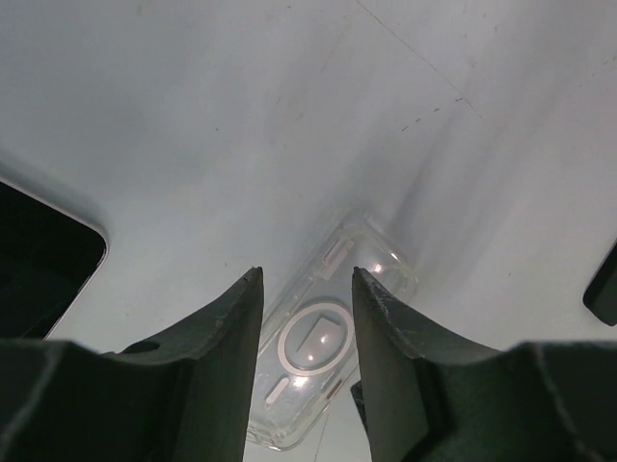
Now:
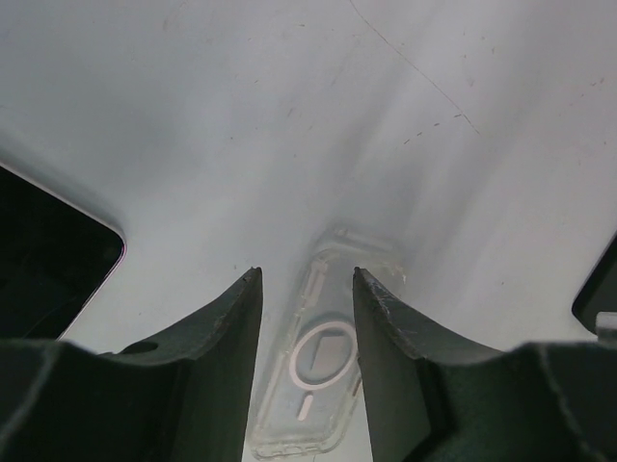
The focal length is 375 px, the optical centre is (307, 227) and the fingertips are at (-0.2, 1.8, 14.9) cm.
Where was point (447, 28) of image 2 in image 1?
[446, 6]
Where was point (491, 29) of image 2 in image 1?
[493, 6]
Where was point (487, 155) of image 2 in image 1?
[491, 141]
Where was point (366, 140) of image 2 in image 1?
[361, 127]
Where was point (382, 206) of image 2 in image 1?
[380, 197]
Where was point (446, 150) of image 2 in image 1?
[447, 137]
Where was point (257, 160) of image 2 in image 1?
[246, 153]
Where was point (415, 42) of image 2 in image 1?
[412, 22]
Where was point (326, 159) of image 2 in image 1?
[318, 149]
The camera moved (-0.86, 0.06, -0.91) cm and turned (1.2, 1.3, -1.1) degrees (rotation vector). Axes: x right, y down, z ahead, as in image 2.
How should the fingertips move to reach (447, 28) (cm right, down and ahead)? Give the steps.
In image 1: (446, 6)
Lens distortion: small
Corrected for the turn = (446, 6) rotated by (-1.2, -1.3, 1.1) degrees = (439, 21)
Disparity in x = 439 - 447 = -8 px, too small to triangulate
Depth ≈ 23.2 cm
Right of the camera ≈ 8.8 cm
Down from the camera ≈ -12.4 cm
From the fingertips = (right, down, depth) - fingertips = (8.8, -12.4, 23.2) - (-0.2, 1.8, 14.9) = (9.0, -14.2, 8.3) cm
If I closed now, would that point be between the fingertips? no
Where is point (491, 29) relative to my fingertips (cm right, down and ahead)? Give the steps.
In image 1: (493, 6)
Lens distortion: small
Corrected for the turn = (493, 6) rotated by (-1.2, -1.3, 1.1) degrees = (484, 22)
Disparity in x = 484 - 491 = -7 px, too small to triangulate
Depth ≈ 24.7 cm
Right of the camera ≈ 12.3 cm
Down from the camera ≈ -13.2 cm
From the fingertips = (right, down, depth) - fingertips = (12.3, -13.2, 24.7) - (-0.2, 1.8, 14.9) = (12.5, -15.0, 9.8) cm
If I closed now, would that point be between the fingertips? no
